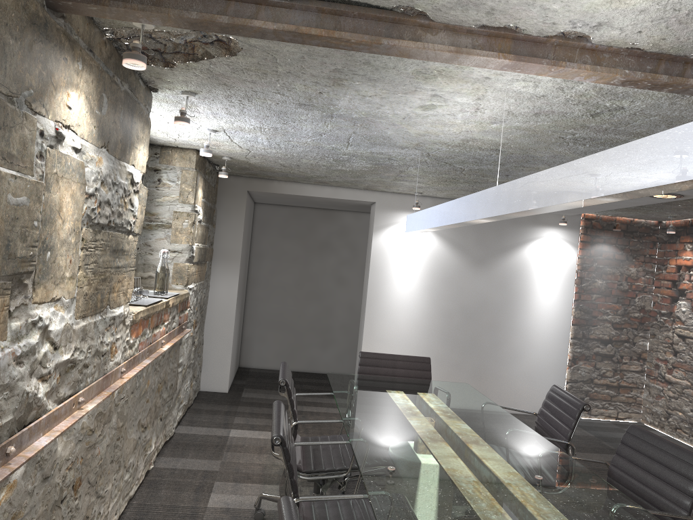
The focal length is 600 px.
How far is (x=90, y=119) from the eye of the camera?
209cm

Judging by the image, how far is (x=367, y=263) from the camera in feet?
20.7

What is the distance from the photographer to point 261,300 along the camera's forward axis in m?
7.32

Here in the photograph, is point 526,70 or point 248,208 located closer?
point 526,70

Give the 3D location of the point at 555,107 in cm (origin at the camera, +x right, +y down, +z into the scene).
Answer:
(89, -65, 255)

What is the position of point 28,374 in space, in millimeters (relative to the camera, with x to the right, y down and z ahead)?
(-921, 330, 1735)

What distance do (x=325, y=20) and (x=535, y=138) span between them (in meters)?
1.73

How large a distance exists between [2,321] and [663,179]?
162 centimetres

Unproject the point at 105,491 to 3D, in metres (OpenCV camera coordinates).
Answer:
(-1.09, 1.05, 2.71)

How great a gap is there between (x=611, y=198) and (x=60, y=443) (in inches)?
77.9

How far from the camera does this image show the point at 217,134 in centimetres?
389

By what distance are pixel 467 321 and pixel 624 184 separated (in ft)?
16.2

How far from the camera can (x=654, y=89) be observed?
1.94 m

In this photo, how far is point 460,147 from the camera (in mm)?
3576

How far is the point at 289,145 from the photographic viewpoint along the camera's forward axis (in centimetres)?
405

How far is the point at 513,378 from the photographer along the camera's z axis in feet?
20.5

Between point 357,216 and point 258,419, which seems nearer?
point 258,419

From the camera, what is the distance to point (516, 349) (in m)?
6.24

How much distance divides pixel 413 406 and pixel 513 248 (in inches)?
141

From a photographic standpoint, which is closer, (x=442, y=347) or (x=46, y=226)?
(x=46, y=226)

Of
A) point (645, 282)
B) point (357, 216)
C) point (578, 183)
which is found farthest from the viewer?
point (357, 216)

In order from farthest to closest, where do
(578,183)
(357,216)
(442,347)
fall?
1. (357,216)
2. (442,347)
3. (578,183)

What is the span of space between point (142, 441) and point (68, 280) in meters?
1.70
